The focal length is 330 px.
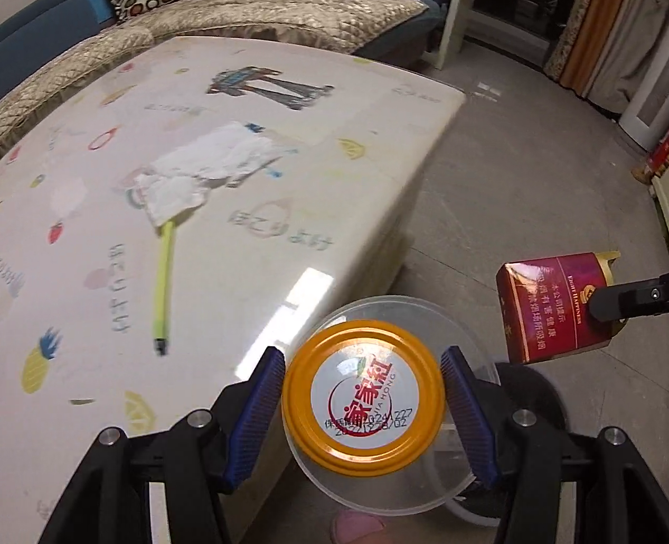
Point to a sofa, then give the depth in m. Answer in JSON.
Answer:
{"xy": [256, 17], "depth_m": 0.714}

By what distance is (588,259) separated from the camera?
141mm

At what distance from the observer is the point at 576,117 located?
1.478 metres

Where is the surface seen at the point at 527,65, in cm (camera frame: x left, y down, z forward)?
(-154.5, -172.8, 193.9)

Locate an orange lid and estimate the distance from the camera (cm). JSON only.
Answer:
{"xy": [364, 408], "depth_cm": 9.9}

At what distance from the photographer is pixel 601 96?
5.103 feet

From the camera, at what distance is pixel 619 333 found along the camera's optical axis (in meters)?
0.675

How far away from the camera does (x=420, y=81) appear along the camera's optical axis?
406 mm

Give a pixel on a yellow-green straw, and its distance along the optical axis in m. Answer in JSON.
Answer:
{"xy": [165, 282], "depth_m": 0.210}

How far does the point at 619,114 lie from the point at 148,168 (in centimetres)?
287.0

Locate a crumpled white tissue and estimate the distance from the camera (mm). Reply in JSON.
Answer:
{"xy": [208, 171], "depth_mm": 272}

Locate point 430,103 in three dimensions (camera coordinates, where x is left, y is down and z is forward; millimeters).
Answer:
(-119, -219, 368)

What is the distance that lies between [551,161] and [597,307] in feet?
4.421

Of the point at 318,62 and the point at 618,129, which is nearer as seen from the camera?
the point at 318,62

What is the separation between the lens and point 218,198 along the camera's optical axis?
0.839 ft

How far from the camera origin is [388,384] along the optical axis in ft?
0.335

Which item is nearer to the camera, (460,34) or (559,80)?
(460,34)

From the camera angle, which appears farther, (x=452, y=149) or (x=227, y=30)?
(x=452, y=149)

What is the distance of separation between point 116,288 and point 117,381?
0.072m

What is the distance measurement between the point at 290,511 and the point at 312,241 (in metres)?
0.524

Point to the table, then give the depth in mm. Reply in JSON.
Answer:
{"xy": [256, 107], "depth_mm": 338}

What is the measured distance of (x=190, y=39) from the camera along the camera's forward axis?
523 millimetres
